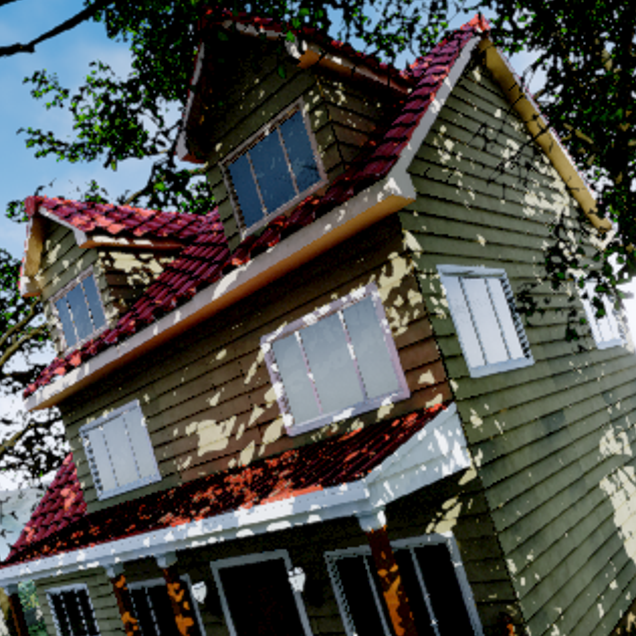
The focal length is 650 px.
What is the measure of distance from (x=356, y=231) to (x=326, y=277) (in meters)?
0.73

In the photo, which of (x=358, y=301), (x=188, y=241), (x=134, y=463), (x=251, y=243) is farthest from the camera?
(x=188, y=241)

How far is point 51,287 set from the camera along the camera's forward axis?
12.1 metres

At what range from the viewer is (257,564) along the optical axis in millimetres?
9085

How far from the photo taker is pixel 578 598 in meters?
7.69

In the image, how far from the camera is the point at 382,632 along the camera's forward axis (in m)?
7.73

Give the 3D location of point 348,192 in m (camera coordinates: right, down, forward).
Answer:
(0.33, -1.30, 7.34)

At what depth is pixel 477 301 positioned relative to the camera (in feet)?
27.7

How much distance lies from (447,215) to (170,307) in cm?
394

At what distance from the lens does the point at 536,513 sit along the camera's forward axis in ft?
24.9

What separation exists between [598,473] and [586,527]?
1253 mm

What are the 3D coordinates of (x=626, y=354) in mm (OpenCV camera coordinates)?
(6035, 774, 12738)

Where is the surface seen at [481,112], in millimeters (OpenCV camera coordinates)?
(2529, -3091, 10688)

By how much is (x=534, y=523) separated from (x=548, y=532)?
1.25ft

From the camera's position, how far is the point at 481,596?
22.4 feet

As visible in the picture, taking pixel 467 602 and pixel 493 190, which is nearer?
pixel 467 602

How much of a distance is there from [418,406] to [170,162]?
14.1ft

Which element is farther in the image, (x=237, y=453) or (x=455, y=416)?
(x=237, y=453)

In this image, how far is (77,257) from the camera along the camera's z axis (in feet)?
37.5

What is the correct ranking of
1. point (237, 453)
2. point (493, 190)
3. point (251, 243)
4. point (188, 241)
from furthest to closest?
point (188, 241) → point (493, 190) → point (237, 453) → point (251, 243)

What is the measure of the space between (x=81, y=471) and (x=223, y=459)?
397 cm

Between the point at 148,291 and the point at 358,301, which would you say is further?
the point at 148,291

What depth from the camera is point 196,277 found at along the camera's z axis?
9.29 m
